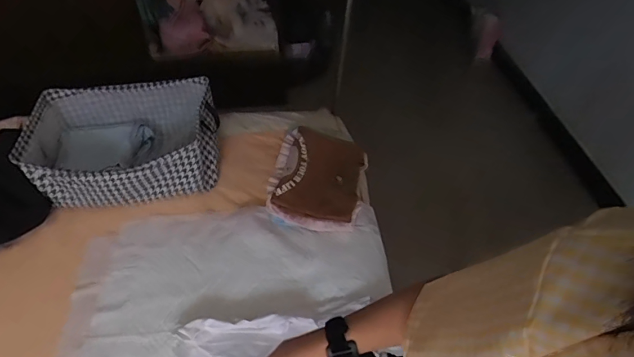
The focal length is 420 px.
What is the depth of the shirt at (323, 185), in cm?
121.7
